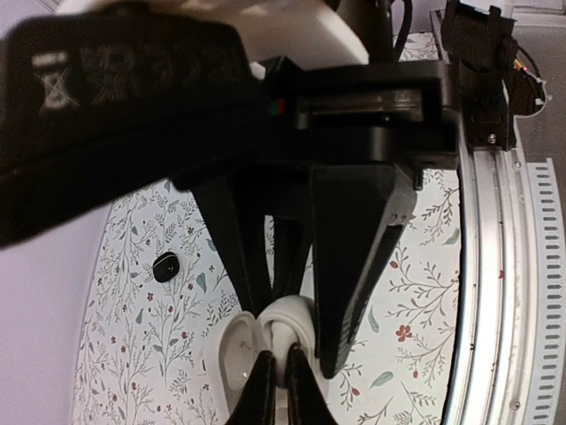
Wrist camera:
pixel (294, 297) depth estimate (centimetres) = 10.5
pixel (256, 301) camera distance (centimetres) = 10.5
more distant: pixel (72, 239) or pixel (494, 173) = pixel (72, 239)
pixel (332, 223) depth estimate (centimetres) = 7.8
